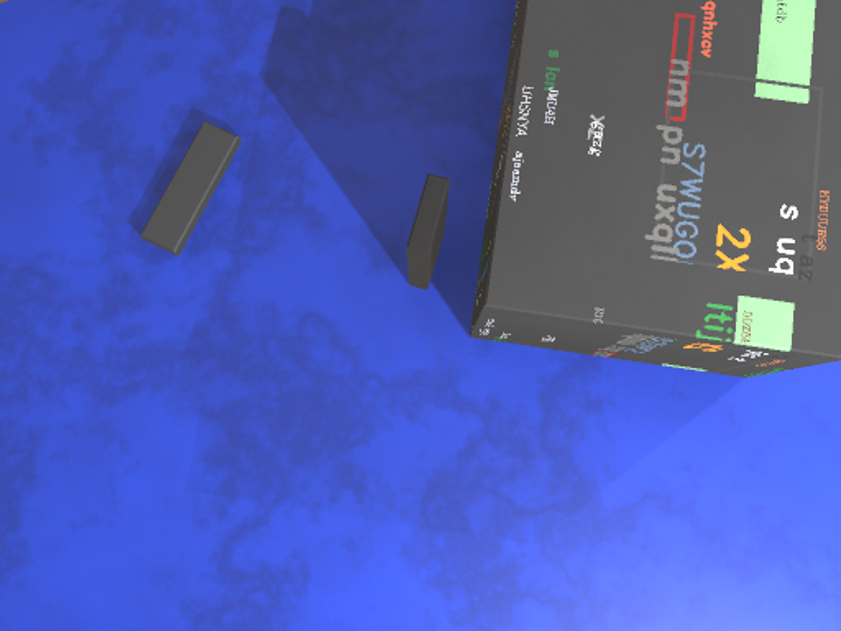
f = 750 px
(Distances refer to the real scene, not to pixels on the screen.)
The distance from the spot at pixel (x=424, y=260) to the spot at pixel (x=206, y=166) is 124 mm.
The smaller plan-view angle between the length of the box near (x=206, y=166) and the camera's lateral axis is 64 degrees.
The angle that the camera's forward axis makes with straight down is 9 degrees.
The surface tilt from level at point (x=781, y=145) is 0 degrees.
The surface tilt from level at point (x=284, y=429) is 0 degrees.
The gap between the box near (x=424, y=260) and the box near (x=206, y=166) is 95 mm.
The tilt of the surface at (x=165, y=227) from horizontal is 0 degrees.
